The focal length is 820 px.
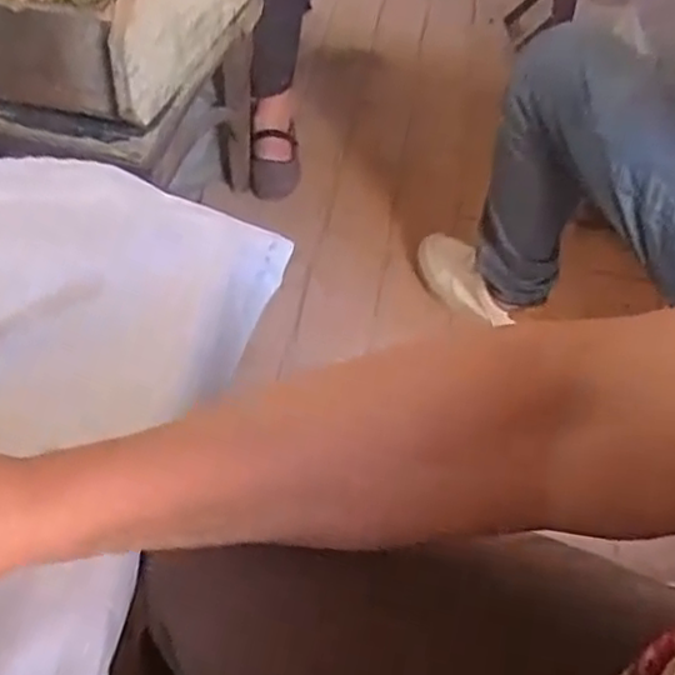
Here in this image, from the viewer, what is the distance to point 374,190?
149.1 cm

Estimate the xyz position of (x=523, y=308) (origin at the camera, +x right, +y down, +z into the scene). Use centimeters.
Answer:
(27.6, -4.7, 124.5)

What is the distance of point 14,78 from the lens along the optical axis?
86.4 cm

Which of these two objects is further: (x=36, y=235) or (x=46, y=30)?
(x=46, y=30)

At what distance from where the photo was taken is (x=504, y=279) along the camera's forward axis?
1.221 m

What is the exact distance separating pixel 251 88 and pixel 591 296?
69.6 centimetres

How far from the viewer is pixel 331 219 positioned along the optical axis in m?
1.462

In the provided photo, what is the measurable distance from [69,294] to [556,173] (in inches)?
27.28

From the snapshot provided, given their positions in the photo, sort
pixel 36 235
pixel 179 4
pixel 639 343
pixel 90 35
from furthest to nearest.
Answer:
1. pixel 179 4
2. pixel 90 35
3. pixel 36 235
4. pixel 639 343

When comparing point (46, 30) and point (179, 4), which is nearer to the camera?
point (46, 30)

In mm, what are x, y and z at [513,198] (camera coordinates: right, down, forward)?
(221, -178, 1045)

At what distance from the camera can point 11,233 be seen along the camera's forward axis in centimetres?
50.8

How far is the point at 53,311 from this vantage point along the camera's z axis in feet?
1.501

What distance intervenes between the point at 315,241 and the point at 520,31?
1070 mm

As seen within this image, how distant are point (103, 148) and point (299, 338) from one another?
0.581 m

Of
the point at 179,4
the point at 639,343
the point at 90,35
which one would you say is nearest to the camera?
the point at 639,343

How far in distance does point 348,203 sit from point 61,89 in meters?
0.702

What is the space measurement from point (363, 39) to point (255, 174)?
91.8 centimetres

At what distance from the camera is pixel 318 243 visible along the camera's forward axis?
1.438m

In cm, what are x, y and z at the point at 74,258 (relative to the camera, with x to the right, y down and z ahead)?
(-15.9, -4.9, 48.6)

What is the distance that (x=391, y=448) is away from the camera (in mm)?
315

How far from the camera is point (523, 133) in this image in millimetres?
948
